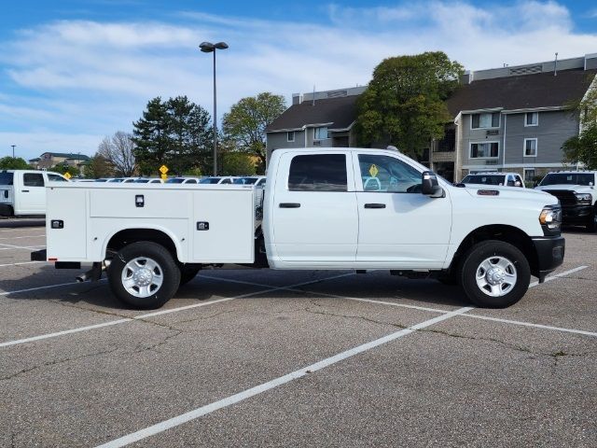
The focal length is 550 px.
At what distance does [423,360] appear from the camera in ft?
16.4

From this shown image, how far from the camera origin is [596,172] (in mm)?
18469

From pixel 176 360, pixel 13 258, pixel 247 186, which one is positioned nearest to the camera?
pixel 176 360

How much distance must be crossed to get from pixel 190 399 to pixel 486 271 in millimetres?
4338

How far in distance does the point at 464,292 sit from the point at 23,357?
17.4 feet

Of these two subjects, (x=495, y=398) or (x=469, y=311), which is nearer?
(x=495, y=398)

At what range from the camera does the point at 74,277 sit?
31.3 feet

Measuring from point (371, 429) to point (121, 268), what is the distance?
4.30 metres

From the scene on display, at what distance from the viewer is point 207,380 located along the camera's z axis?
455cm

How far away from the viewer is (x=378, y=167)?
7.06m

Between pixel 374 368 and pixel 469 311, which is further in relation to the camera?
pixel 469 311

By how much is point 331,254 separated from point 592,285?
14.9ft

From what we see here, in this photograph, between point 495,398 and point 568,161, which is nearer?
point 495,398

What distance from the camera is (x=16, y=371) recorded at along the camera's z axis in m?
4.77

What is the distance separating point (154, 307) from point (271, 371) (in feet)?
9.06

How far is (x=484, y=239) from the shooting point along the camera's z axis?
7359 mm

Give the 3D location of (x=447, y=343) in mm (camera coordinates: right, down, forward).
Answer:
(1502, 1200, 5574)

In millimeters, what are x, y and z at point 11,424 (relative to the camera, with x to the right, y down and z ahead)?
(-1942, 1354, 3738)

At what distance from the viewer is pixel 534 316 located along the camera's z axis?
6.66 metres

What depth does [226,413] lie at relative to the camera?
3.91 meters

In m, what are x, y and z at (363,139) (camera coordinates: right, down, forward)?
(6.88, -8.96, 58.59)

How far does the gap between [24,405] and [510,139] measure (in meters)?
52.8

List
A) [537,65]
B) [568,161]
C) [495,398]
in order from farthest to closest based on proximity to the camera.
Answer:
1. [537,65]
2. [568,161]
3. [495,398]
